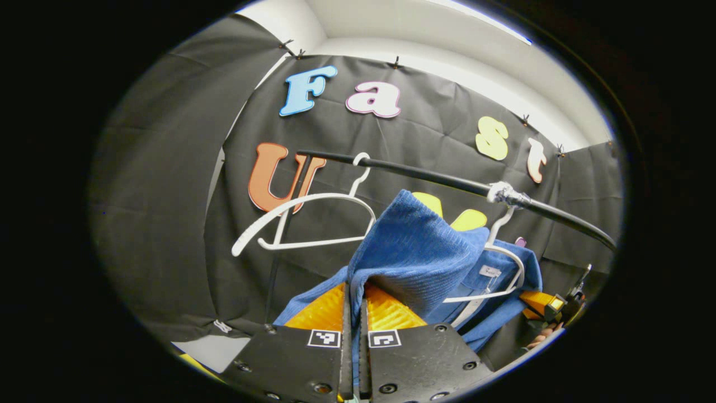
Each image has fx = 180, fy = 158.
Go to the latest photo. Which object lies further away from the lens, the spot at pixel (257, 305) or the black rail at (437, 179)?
spot at pixel (257, 305)
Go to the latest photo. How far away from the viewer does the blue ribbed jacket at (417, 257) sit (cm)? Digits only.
12.0
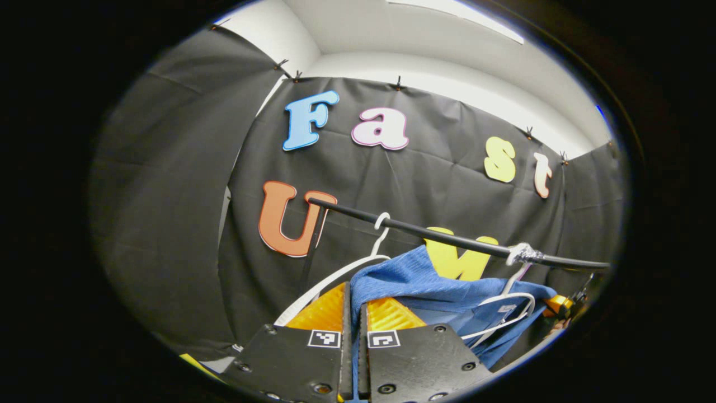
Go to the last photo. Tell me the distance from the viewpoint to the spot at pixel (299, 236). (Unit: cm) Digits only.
58.1
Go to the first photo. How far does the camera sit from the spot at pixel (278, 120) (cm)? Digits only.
58.3
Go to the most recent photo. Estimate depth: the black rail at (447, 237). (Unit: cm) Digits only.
21.4
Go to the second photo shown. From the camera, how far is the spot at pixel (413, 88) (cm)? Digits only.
64.4
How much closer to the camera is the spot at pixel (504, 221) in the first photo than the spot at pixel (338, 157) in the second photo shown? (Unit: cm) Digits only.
45.3
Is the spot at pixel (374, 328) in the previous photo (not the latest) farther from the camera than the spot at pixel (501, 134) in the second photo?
No
